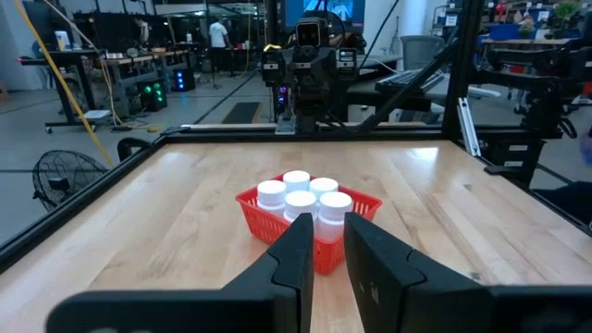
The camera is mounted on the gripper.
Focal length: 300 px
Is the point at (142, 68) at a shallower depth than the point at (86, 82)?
no
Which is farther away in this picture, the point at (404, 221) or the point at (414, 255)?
point at (404, 221)
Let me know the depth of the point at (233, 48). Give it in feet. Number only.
15
